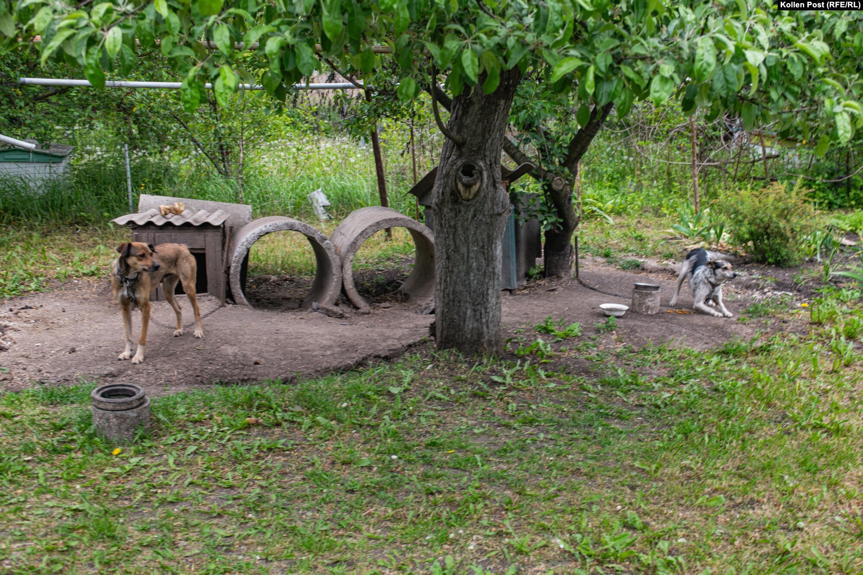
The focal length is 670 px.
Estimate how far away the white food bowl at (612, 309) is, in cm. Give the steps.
Endpoints: (598, 306), (628, 309)
True size: about 29.0 cm
Apparent size = sqrt((628 - 598)^2 + (309 - 306)^2) = 30 px
Depth = focal length * true size / apparent size = 670 * 29.0 / 30 = 647.7 cm
